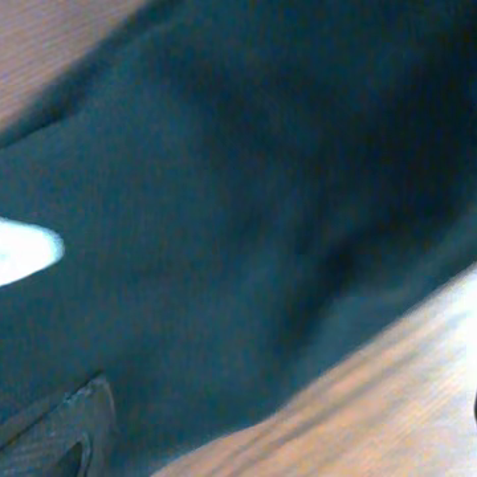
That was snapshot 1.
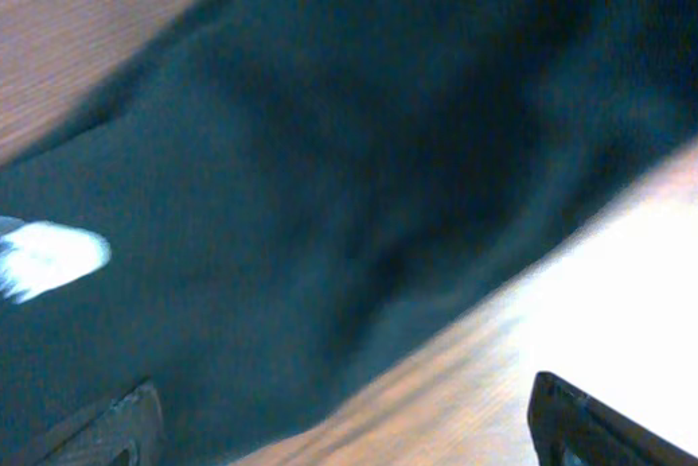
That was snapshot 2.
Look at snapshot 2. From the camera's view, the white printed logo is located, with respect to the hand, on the left.
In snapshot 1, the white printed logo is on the left.
